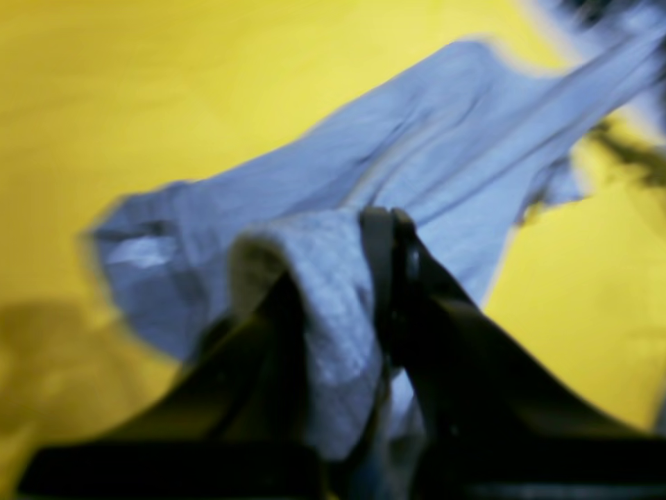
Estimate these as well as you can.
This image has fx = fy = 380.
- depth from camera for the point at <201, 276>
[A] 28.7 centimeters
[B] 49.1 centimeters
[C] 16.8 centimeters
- A
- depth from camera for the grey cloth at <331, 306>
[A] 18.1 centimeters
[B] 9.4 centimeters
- B
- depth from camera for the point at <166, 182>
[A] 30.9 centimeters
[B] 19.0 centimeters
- A
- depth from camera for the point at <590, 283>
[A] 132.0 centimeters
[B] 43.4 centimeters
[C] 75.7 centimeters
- B
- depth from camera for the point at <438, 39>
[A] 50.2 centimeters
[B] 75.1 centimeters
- A
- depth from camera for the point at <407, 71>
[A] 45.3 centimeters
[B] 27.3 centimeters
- A
